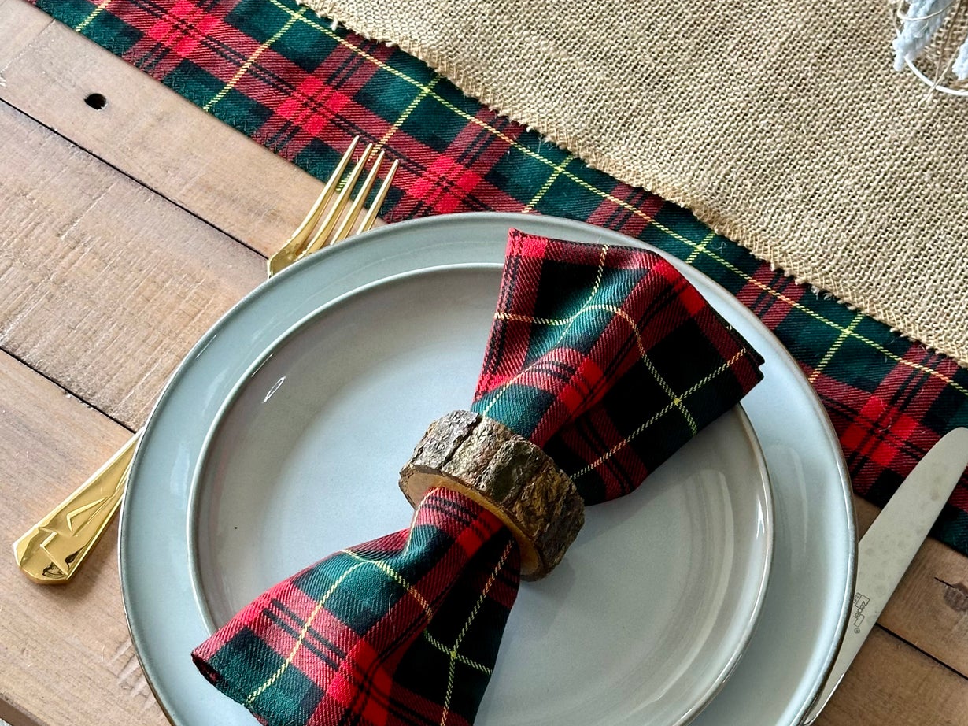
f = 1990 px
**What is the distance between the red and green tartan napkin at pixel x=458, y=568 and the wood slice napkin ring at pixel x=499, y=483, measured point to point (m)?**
0.032

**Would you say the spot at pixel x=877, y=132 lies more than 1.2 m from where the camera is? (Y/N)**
N.

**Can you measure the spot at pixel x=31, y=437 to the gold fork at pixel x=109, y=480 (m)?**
0.042

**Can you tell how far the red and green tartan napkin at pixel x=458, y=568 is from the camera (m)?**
0.659

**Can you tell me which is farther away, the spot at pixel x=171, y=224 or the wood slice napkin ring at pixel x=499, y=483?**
spot at pixel x=171, y=224

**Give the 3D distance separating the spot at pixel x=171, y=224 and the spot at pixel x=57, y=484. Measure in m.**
0.123

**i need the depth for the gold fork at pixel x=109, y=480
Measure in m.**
0.754

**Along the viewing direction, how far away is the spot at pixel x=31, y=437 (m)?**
0.771

